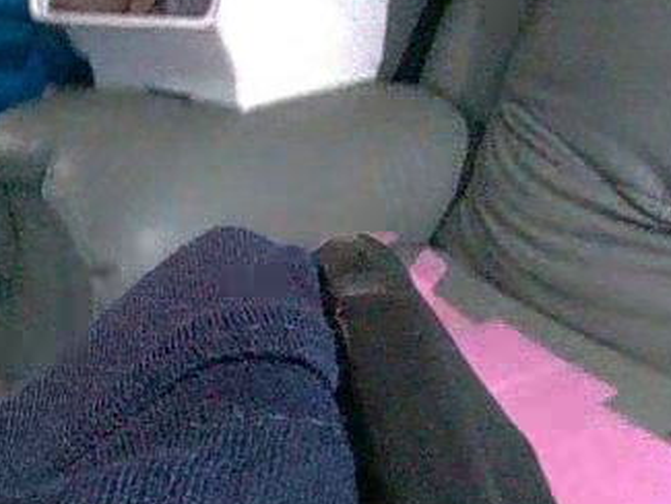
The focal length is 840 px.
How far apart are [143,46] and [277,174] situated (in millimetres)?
254

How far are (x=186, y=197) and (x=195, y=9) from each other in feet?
0.89

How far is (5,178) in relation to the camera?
0.99 meters

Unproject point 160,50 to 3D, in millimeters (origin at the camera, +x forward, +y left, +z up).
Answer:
(1016, 220, 251)

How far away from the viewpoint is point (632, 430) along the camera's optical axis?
82.9cm

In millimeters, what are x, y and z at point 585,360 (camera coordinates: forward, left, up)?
(926, -261, -116)

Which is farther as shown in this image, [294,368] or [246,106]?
[246,106]

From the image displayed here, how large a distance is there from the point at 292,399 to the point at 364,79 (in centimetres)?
116.1

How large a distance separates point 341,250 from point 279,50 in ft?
3.16

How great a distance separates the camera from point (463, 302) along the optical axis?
97.0 cm

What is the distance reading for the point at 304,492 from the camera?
64 millimetres

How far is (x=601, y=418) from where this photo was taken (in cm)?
83.6

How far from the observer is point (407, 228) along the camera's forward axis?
3.540 ft

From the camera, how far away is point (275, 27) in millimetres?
1013

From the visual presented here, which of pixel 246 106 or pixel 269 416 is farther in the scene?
pixel 246 106

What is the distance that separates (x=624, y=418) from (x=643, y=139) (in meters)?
0.31

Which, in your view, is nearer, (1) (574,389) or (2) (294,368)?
(2) (294,368)

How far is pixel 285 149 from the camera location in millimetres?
982

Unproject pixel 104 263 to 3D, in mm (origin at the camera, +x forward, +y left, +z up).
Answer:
(821, 236, -12)

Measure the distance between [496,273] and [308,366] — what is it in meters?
0.98

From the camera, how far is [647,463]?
790mm
